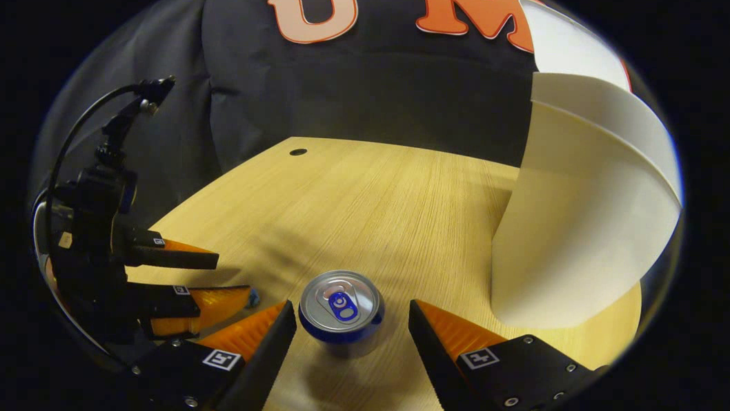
- the wooden table at [389, 206] distance from viewpoint: 39 centimetres
- d(the dark blue pop can at [341, 303], the wooden table at [389, 206]): 27 centimetres
- farther from camera (the dark blue pop can at [341, 303] vs the point at [368, 172]): The point at [368, 172]
- the point at [272, 126] distance from viewpoint: 67 centimetres
